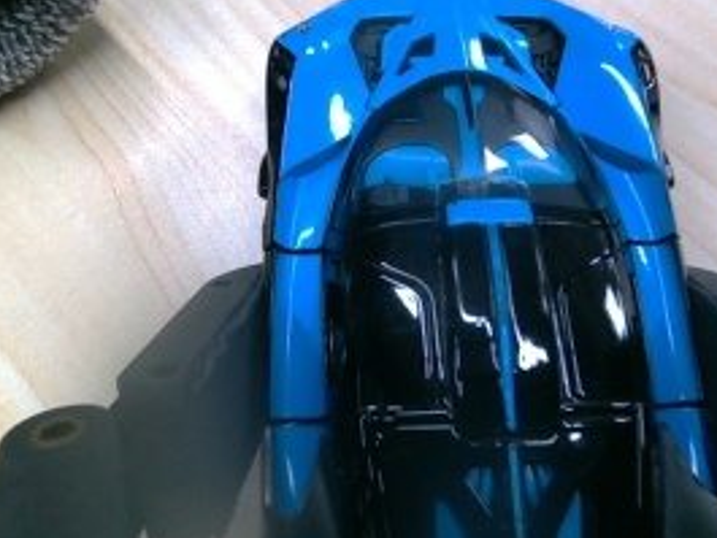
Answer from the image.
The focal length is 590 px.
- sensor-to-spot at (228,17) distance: 13.6 centimetres
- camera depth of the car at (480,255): 6.7 centimetres
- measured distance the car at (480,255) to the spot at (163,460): 4.1 centimetres
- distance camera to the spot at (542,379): 6.3 centimetres
